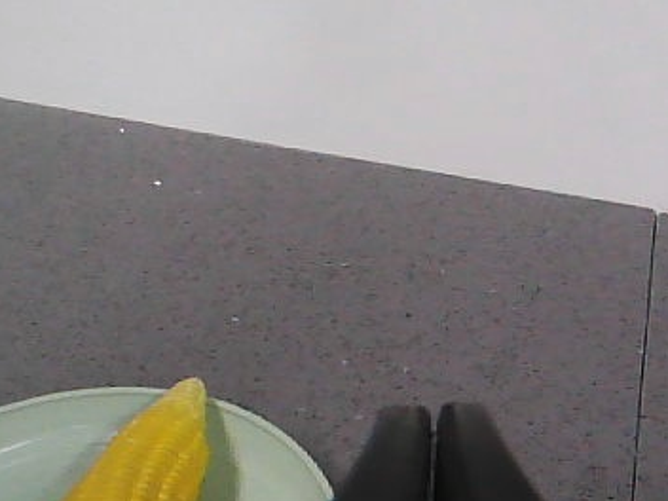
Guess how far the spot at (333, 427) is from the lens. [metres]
Depth: 0.442 m.

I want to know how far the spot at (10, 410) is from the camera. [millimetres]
Approximately 413 mm.

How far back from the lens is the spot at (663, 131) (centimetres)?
Maybe 60.3 cm.

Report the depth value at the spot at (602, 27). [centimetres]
Its depth is about 58.1 cm.

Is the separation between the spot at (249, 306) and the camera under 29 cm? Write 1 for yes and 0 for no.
0

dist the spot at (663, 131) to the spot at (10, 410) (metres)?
Best guess: 0.427 m.

